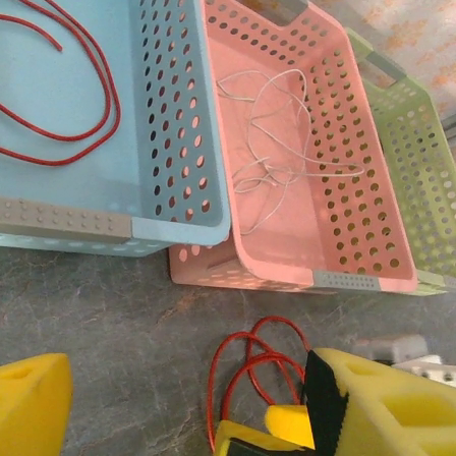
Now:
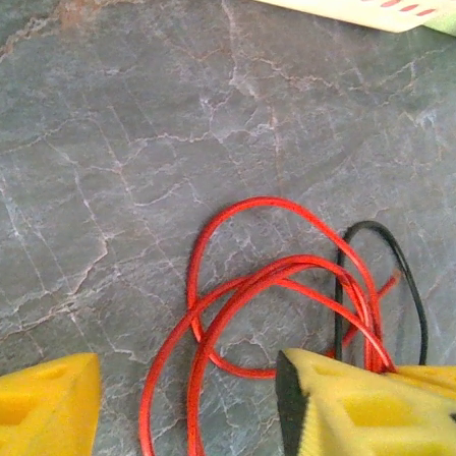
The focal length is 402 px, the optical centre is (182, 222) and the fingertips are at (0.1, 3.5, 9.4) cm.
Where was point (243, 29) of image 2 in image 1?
[249, 302]
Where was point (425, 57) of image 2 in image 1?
[348, 302]
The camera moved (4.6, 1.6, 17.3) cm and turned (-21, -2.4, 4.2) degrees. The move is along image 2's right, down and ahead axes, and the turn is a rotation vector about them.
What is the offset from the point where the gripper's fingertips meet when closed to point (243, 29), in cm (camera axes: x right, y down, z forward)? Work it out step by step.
Match in image 1: (249, 302)
Lens distortion: small
Corrected for the turn = (249, 302) rotated by (21, 2.4, -4.2) degrees = (267, 147)
Disparity in y = 147 - 29 = 118 px
Pixels from centre = 147 - 222 = -75 px
Depth = (focal length * move down - pixels from centre * move ahead) / disparity = (402 * 1.6 - (-75) * 17.3) / 118 = (643.2 - (-1297.5)) / 118 = 1940.7 / 118 = 16.4 cm
Right of the camera = (x - centre x) * depth / focal length = (243 - 182) * 16.4 / 402 = 2.5 cm
Down from the camera = (y - centre y) * depth / focal length = (29 - 222) * 16.4 / 402 = -7.9 cm
From the fingertips = (right, down, depth) - fingertips = (2.5, -7.9, 16.4) - (0.1, 3.5, 9.4) = (2.4, -11.4, 7.0) cm
Between the fingers? no
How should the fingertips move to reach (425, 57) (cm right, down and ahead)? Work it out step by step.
Match in image 1: (348, 302)
Lens distortion: small
Corrected for the turn = (348, 302) rotated by (21, 2.4, -4.2) degrees = (368, 140)
Disparity in y = 140 - 57 = 83 px
Pixels from centre = 140 - 222 = -82 px
Depth = (focal length * move down - pixels from centre * move ahead) / disparity = (402 * 1.6 - (-82) * 17.3) / 83 = (643.2 - (-1418.6)) / 83 = 2061.8 / 83 = 24.8 cm
Right of the camera: about 15.2 cm
Down from the camera: about -10.3 cm
From the fingertips = (right, down, depth) - fingertips = (15.2, -10.3, 24.8) - (0.1, 3.5, 9.4) = (15.1, -13.8, 15.4) cm
Between the fingers? no
